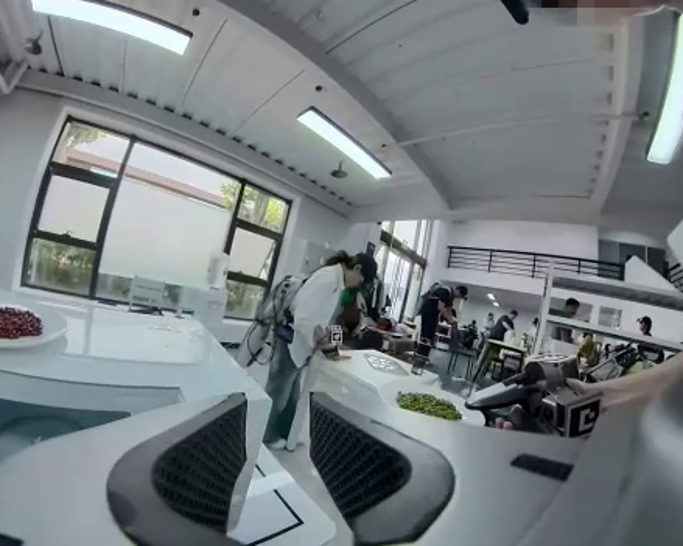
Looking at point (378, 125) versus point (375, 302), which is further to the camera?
point (375, 302)

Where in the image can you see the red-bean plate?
(5, 325)

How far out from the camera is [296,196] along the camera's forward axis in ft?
12.597

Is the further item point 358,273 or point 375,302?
point 375,302

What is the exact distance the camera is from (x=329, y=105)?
203.6 centimetres

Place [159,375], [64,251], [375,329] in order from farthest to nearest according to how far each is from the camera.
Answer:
[375,329] → [64,251] → [159,375]

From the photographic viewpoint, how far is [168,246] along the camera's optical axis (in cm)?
260.1

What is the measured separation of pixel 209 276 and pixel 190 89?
7.062 feet

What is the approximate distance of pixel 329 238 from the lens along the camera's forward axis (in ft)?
14.494

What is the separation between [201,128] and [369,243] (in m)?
3.946

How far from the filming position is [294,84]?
179.0 cm

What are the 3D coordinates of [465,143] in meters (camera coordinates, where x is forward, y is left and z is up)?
(2.239, -1.320, 1.294)

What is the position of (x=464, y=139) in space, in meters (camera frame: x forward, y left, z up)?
(2.177, -1.276, 1.309)

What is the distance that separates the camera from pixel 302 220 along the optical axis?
3944 mm

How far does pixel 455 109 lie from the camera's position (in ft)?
6.050

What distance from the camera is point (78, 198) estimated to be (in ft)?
5.351

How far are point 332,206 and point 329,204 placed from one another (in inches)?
3.36

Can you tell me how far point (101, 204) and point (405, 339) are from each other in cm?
526.3
